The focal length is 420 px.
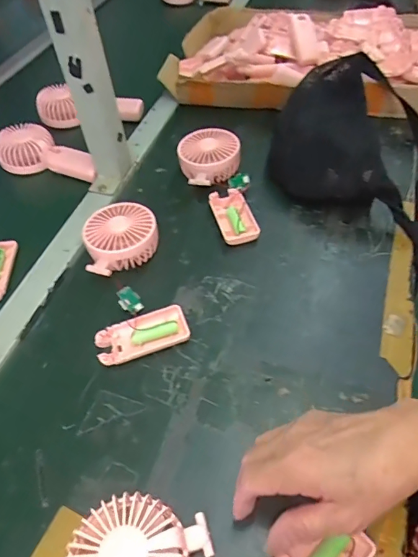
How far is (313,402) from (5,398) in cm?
30.0

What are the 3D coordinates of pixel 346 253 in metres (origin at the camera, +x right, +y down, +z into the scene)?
(0.164, -0.030, 0.503)

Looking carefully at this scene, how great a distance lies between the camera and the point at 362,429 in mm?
273

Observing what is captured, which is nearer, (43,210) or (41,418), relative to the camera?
(41,418)

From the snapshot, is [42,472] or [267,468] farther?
[42,472]

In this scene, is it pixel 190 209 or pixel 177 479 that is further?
pixel 190 209

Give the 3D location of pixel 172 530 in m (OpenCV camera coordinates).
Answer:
(-0.027, 0.181, 0.302)

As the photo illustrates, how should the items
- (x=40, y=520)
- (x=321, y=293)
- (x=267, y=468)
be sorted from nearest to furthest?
(x=267, y=468) < (x=40, y=520) < (x=321, y=293)

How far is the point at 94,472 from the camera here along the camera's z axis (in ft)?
1.210

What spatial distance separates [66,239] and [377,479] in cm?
44.6

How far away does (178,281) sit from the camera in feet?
1.652

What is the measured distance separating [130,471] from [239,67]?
2.065 feet

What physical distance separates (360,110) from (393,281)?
12.91 inches

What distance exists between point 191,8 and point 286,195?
86.2 cm

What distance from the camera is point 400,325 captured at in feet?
1.421

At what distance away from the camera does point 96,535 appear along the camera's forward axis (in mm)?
295

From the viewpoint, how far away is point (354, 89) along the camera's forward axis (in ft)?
2.119

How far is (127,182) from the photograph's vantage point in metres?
0.639

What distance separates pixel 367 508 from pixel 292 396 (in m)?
0.143

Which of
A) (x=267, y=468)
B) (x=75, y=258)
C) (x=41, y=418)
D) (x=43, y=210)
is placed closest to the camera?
(x=267, y=468)

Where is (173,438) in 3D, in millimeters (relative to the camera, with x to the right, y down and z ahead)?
(-32, 145, 382)

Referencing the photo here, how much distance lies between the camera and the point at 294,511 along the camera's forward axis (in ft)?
0.906

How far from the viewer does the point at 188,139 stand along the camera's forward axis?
0.612 m
